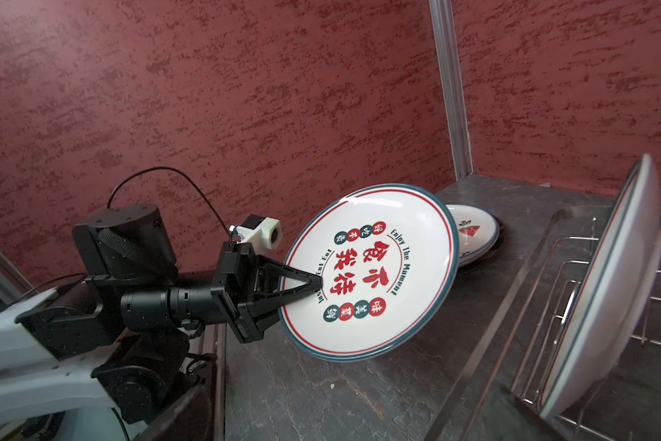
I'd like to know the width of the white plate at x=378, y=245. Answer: 19 centimeters.
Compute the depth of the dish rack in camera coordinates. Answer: 23 centimeters.
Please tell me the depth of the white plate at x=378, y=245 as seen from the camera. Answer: 31 centimeters.
